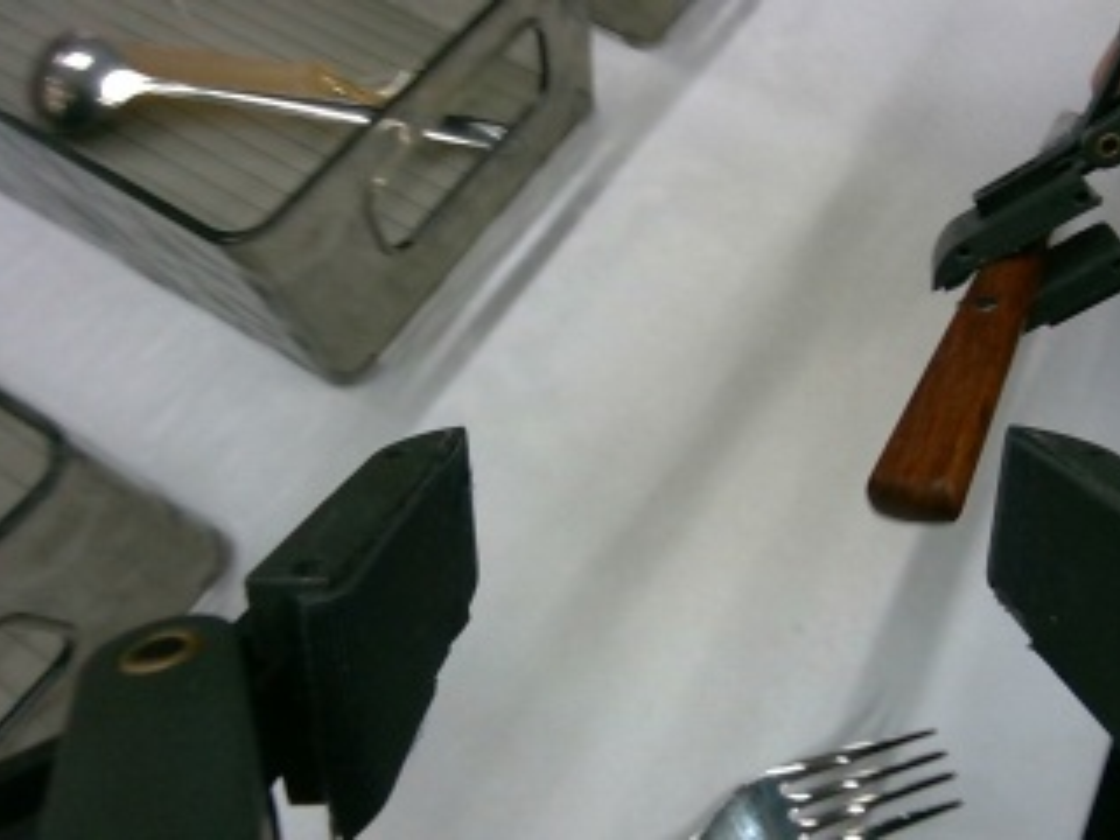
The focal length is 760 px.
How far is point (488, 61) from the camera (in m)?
0.218
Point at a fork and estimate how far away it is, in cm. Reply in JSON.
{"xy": [813, 796], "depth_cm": 19.9}
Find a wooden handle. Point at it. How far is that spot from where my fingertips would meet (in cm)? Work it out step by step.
Where the fingertips would meet: at (740, 471), depth: about 11.4 cm
Wooden handle: at (929, 456), depth: about 13.2 cm
Ahead = object depth - fingertip depth = 13.2 - 11.4 = 1.8 cm
Right of the fingertips: about 3.5 cm
Down from the fingertips: about -0.1 cm
Straight-line distance = sqrt(ahead^2 + right^2 + down^2) = sqrt(1.8^2 + 3.5^2 + (-0.1)^2) = 3.9 cm
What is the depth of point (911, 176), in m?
0.289
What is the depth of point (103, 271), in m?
0.257
